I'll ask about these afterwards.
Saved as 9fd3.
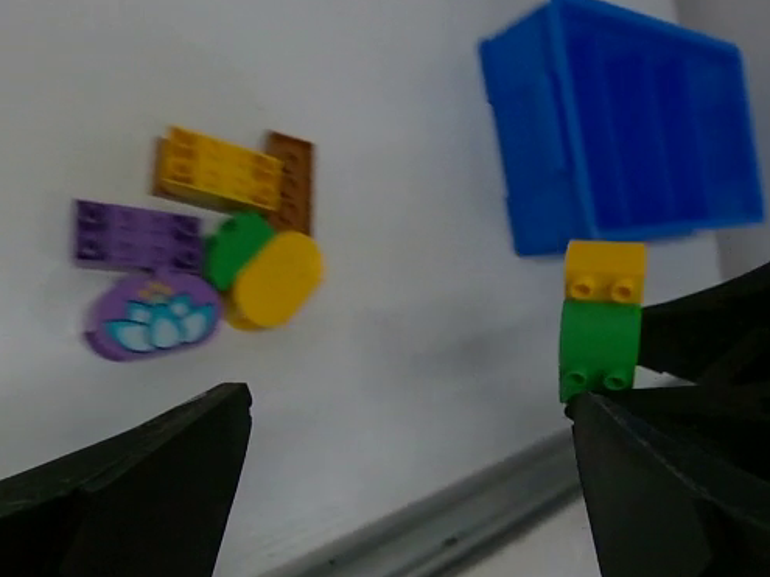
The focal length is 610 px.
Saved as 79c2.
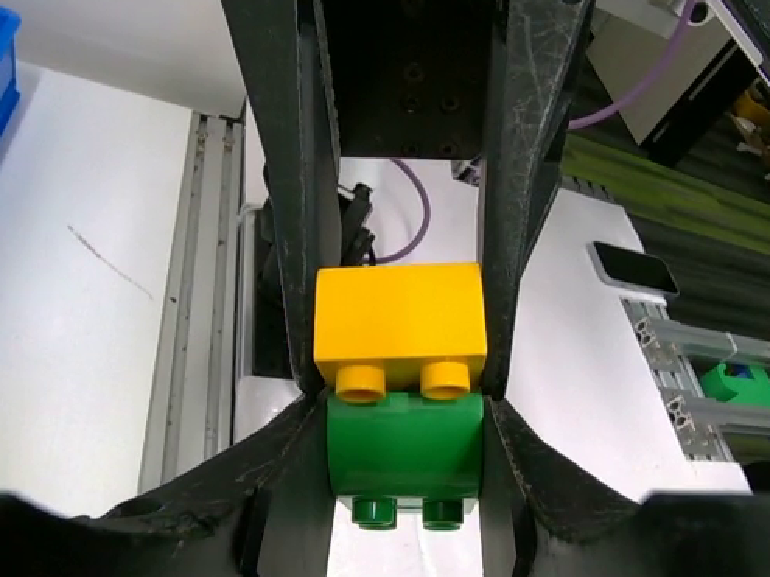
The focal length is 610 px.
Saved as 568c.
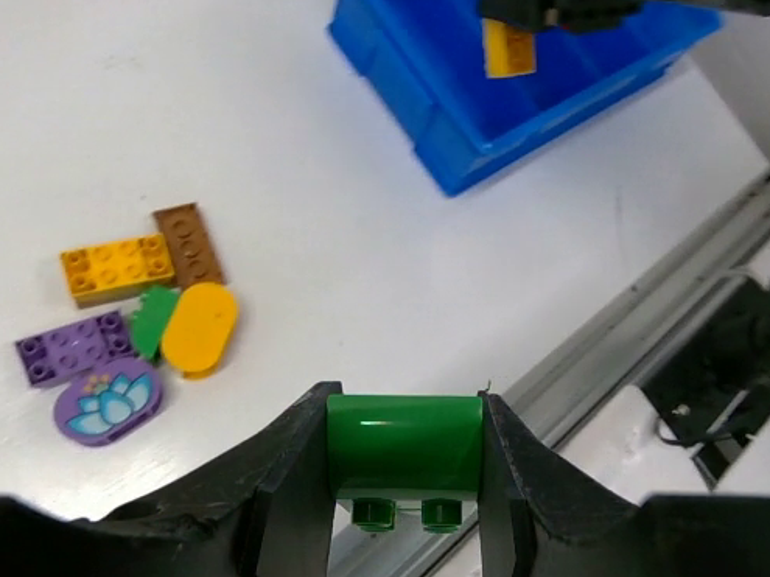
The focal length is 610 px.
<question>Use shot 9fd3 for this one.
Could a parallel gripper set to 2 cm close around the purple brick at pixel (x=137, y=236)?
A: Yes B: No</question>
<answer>B</answer>
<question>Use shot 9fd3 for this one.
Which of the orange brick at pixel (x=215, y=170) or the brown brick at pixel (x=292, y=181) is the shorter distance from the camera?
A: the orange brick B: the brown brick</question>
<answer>A</answer>
